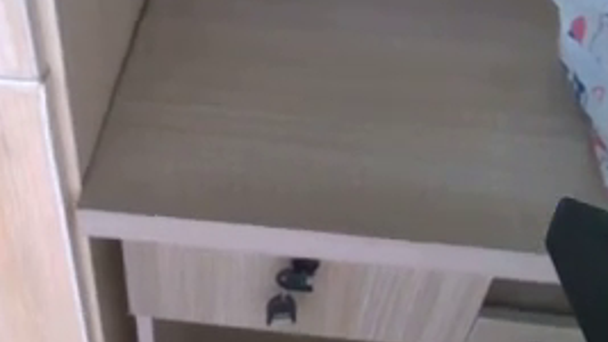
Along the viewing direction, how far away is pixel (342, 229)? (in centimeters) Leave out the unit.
55.5

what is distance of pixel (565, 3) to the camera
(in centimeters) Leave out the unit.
63.8

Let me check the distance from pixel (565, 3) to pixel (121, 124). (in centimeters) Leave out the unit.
36.4

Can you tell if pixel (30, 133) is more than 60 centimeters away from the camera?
no

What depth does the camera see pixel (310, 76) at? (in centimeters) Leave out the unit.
68.5

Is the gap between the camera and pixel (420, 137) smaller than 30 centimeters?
no

